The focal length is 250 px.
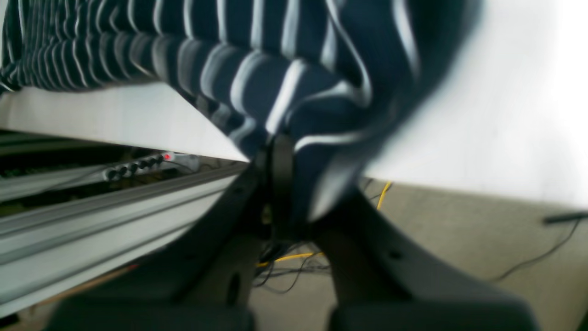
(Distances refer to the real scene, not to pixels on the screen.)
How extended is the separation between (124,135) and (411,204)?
0.900 meters

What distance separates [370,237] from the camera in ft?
0.212

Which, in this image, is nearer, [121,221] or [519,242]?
[121,221]

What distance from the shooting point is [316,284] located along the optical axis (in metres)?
1.122

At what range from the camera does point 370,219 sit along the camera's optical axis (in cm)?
7.3

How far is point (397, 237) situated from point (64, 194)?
1251 millimetres

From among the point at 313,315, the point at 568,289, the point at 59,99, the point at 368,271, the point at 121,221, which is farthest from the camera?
the point at 313,315

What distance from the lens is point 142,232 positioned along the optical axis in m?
0.269

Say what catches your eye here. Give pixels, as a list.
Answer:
- power strip [152,163]
- T-shirt [284,91]

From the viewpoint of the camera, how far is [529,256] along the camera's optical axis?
2.551ft

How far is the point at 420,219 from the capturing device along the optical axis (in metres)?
0.907

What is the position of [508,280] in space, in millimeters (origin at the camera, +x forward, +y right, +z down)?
(809, 696, 373)

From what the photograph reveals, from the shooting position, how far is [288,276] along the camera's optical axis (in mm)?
1182

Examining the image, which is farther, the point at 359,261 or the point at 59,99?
the point at 59,99

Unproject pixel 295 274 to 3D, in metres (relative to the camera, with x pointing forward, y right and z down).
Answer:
(1.165, 0.003, 0.501)

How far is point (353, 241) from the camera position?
0.067 metres

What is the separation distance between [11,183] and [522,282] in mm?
1707

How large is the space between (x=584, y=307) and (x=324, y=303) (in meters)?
0.852
